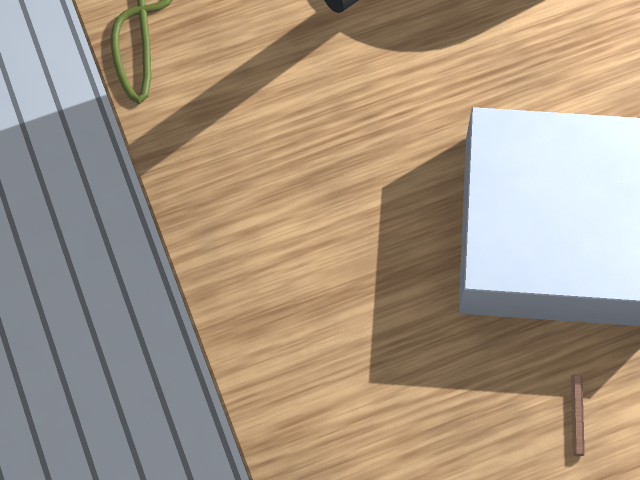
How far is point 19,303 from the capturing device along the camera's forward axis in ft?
6.19

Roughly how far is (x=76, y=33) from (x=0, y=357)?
0.49m

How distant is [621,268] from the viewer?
998 millimetres

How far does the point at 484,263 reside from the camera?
100.1 centimetres

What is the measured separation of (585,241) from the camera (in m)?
1.01

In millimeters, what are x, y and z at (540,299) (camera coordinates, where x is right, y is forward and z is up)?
(155, 1000, -42)

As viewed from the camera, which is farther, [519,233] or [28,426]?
[28,426]

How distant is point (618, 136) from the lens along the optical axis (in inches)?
40.84

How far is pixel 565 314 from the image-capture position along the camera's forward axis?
1.02 m

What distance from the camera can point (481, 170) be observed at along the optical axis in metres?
1.03

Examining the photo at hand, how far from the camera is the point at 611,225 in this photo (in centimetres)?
101.1

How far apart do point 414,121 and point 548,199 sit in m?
0.14

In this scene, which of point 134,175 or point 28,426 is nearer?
point 28,426

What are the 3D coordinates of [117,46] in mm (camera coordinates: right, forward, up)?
(-160, 1123, 153)

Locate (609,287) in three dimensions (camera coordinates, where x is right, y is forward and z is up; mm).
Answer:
(202, 993, -33)

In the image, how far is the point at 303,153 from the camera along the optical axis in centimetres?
109.2

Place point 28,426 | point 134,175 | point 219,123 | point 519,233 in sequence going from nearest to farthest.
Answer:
point 519,233
point 219,123
point 28,426
point 134,175

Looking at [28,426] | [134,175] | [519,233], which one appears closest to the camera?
[519,233]

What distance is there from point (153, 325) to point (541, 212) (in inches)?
37.28

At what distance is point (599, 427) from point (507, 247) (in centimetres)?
14.3

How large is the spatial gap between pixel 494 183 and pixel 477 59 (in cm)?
14.1

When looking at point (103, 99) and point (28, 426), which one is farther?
point (103, 99)

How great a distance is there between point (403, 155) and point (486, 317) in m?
0.14
